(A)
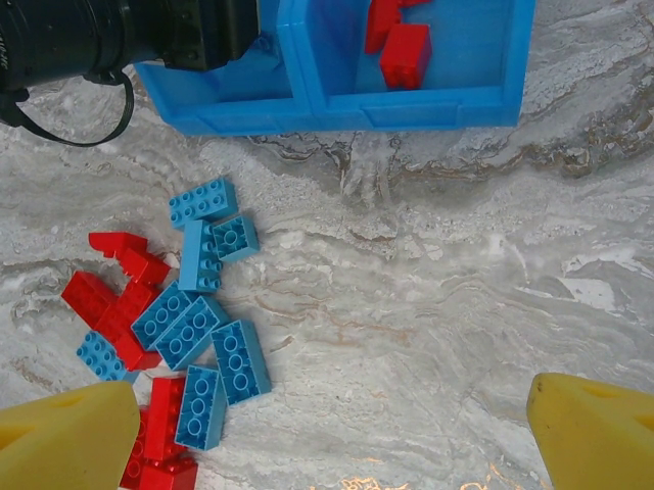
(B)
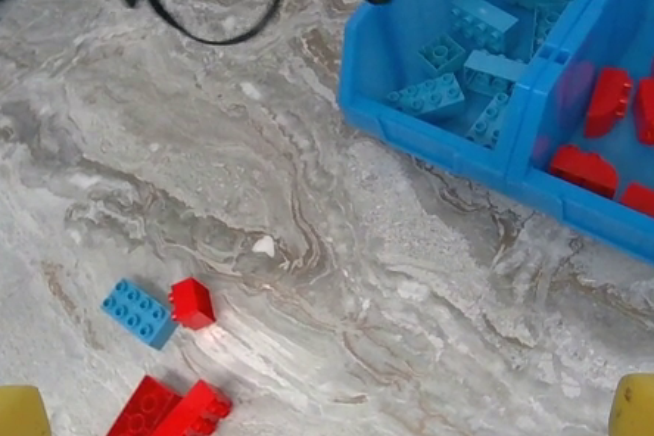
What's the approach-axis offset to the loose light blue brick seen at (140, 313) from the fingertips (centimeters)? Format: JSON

{"value_cm": 31.6}

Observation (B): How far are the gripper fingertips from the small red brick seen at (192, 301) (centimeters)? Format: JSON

{"value_cm": 37.8}

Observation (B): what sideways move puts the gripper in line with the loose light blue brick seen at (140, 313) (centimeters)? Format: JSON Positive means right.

{"right_cm": -15.1}

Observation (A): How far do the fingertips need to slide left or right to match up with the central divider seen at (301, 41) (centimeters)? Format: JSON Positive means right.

{"right_cm": -1.9}

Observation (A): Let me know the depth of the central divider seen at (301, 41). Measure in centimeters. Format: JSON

{"value_cm": 27.7}

